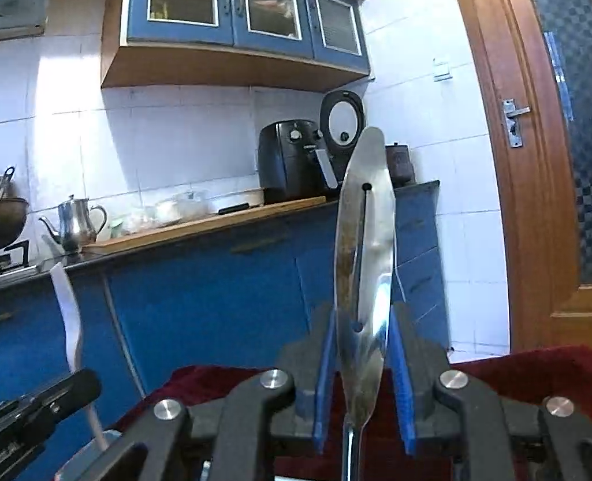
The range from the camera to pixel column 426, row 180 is 1420mm.
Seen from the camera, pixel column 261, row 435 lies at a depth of 65mm.
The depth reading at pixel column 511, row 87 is 1024mm.
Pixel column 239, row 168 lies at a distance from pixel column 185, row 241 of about 748mm.
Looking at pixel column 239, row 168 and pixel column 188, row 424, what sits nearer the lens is pixel column 188, row 424.
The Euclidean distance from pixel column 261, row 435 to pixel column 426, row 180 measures 1495mm.
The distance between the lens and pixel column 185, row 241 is 713mm.
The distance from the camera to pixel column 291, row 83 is 1466mm.
